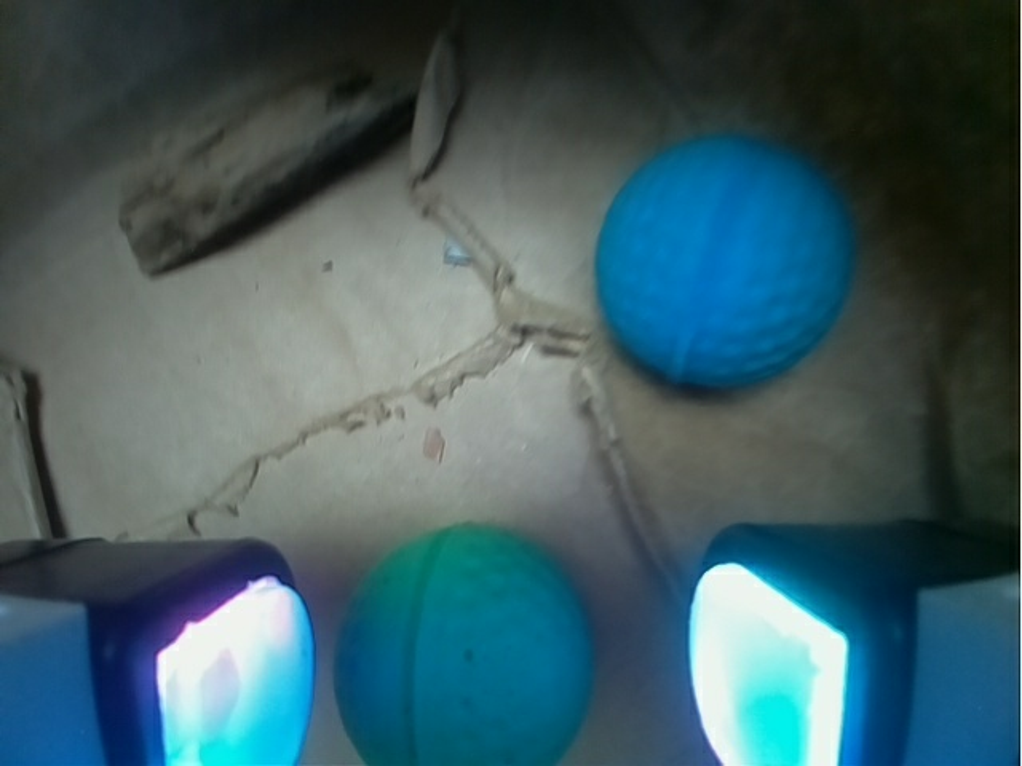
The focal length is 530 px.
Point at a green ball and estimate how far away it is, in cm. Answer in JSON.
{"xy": [463, 647], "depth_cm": 6.9}
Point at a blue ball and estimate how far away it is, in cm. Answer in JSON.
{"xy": [725, 262], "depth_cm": 7.6}
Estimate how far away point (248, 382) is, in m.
0.106
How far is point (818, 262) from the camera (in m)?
0.074
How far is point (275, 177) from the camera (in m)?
0.098
